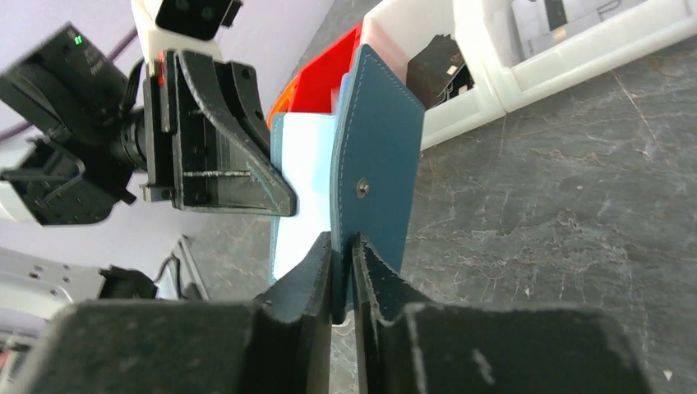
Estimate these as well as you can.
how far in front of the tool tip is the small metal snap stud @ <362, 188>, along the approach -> 0.8cm in the pointing direction.
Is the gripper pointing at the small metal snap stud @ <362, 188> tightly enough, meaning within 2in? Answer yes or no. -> yes
